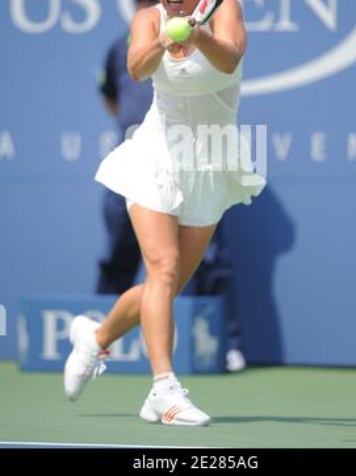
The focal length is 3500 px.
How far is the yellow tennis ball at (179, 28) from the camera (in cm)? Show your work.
Endpoints: (165, 29), (191, 29)
True size ≈ 7.8 cm
Size in pixels = 191 - 165 = 26 px
Depth = focal length × true size / size in pixels = 3500 × 7.8 / 26 = 1050.0 cm
